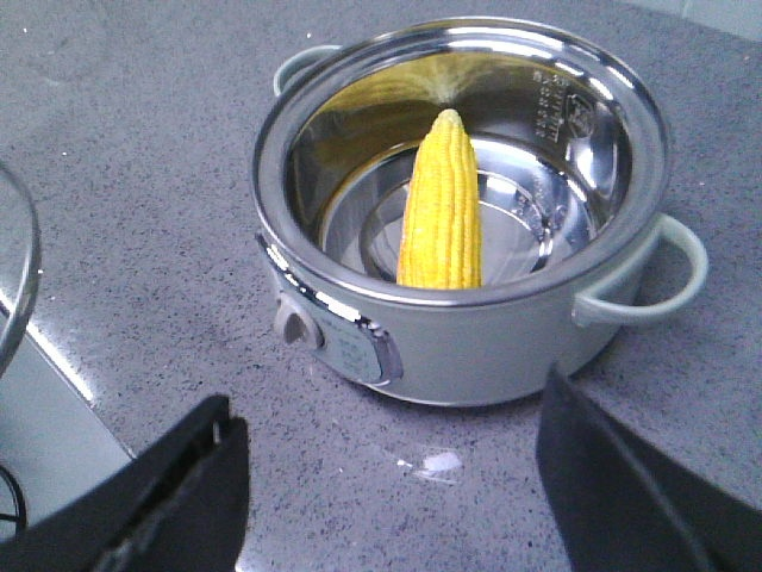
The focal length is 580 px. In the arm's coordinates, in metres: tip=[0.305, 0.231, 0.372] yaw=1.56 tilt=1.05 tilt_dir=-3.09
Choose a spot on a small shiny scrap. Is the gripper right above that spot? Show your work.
Small shiny scrap: pixel (439, 462)
Where the gripper would land: below the picture
Offset right in the picture ~ 0.002 m
Offset up in the picture ~ 0.092 m
Picture right, in the arm's axes = (cos(yaw), sin(yaw)) = (cos(1.56), sin(1.56)) = (0.011, 1.000)
Picture up, in the arm's axes = (-sin(yaw), cos(yaw)) = (-1.000, 0.011)
Move = offset right * picture right + offset up * picture up = 0.002 * (0.011, 1.000) + 0.092 * (-1.000, 0.011) = (-0.092, 0.003) m
New position = tip + move = (0.305, 0.231) + (-0.092, 0.003) = (0.213, 0.234) m
Distance to move = sqrt((-0.092)**2 + 0.003**2) = 0.092 m
Lined up (within 0.02 m)? 0.092 >= 0.02, so no
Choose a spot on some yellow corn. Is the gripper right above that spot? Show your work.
Yellow corn: pixel (441, 206)
Where the gripper would land: below the picture
Offset right in the picture ~ 0.018 m
Offset up in the picture ~ 0.213 m
Picture right, in the arm's axes = (cos(yaw), sin(yaw)) = (cos(1.56), sin(1.56)) = (0.011, 1.000)
Picture up, in the arm's axes = (-sin(yaw), cos(yaw)) = (-1.000, 0.011)
Move = offset right * picture right + offset up * picture up = 0.018 * (0.011, 1.000) + 0.213 * (-1.000, 0.011) = (-0.213, 0.020) m
New position = tip + move = (0.305, 0.231) + (-0.213, 0.020) = (0.092, 0.251) m
Distance to move = sqrt((-0.213)**2 + 0.020**2) = 0.214 m
Lined up (within 0.02 m)? 0.214 >= 0.02, so no
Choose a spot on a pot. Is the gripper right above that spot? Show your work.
Pot: pixel (476, 340)
Where the gripper would land: below the picture
Offset right in the picture ~ 0.028 m
Offset up in the picture ~ 0.110 m
Picture right, in the arm's axes = (cos(yaw), sin(yaw)) = (cos(1.56), sin(1.56)) = (0.011, 1.000)
Picture up, in the arm's axes = (-sin(yaw), cos(yaw)) = (-1.000, 0.011)
Move = offset right * picture right + offset up * picture up = 0.028 * (0.011, 1.000) + 0.110 * (-1.000, 0.011) = (-0.110, 0.029) m
New position = tip + move = (0.305, 0.231) + (-0.110, 0.029) = (0.195, 0.260) m
Distance to move = sqrt((-0.110)**2 + 0.029**2) = 0.114 m
Lined up (within 0.02 m)? 0.114 >= 0.02, so no
